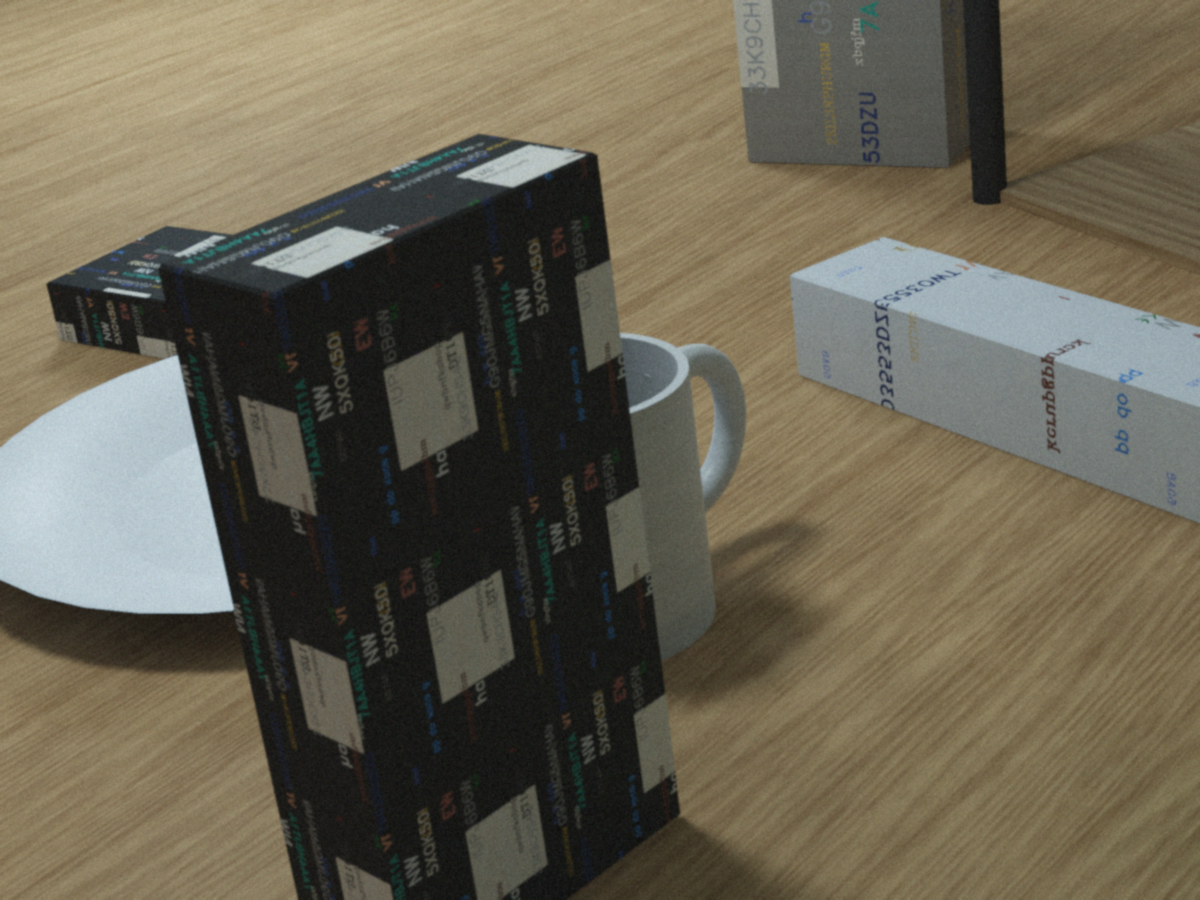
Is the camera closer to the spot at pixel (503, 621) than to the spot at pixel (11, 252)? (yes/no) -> Yes.
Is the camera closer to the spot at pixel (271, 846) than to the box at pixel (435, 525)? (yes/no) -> No.
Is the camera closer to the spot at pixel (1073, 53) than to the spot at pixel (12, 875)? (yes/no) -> No.
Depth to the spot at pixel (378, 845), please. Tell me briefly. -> 468mm or so.
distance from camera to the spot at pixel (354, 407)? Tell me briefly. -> The spot at pixel (354, 407) sits about 434mm away.
